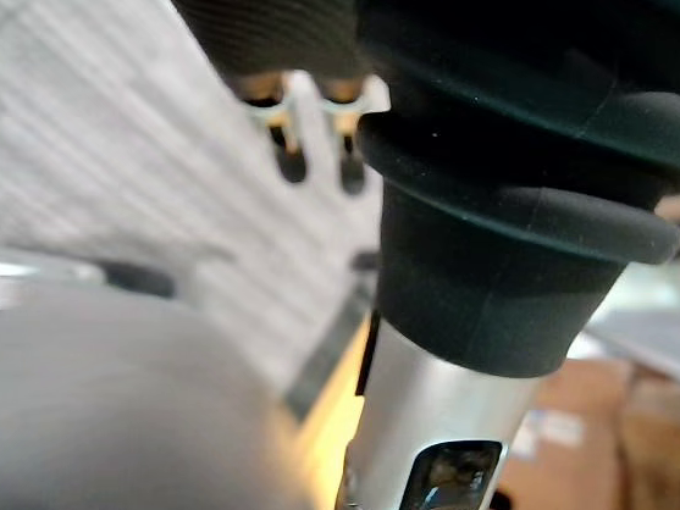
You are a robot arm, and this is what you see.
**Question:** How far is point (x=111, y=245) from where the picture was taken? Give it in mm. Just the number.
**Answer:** 534

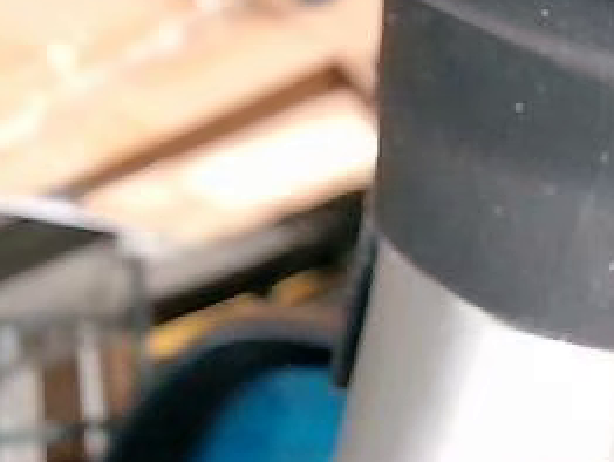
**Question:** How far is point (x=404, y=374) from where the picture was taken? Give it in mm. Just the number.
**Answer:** 85

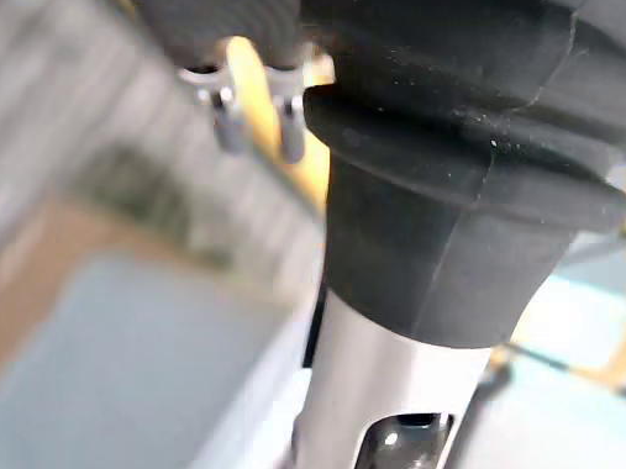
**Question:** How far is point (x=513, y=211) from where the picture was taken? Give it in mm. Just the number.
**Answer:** 58

